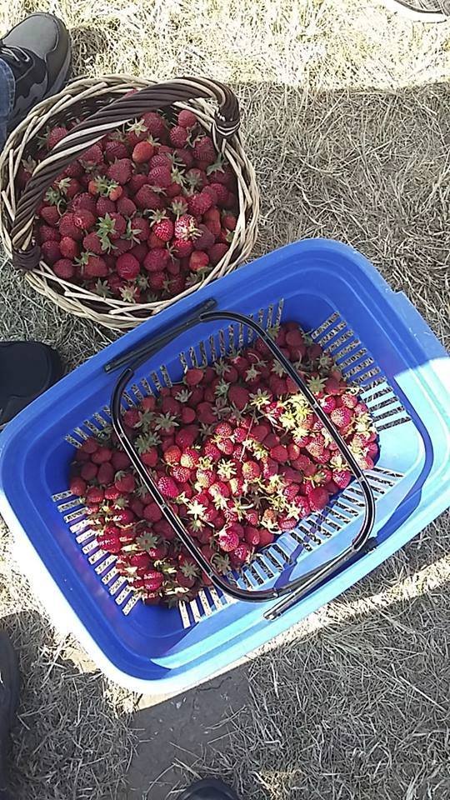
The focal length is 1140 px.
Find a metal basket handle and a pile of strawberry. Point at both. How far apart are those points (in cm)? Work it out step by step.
Metal basket handle: at (175, 520), depth ≈ 110.7 cm
Pile of strawberry: at (222, 465), depth ≈ 121.7 cm
Gap in the image plane ≈ 6.6 cm
Depth gap = 121.7 − 110.7 = 11.0 cm
Total distance = √(gap in the image plane² + depth gap²) = √(6.6² + 11.0²) = 12.8 cm
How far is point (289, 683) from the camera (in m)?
1.314
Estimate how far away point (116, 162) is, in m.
1.194
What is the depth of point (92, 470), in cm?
120.6
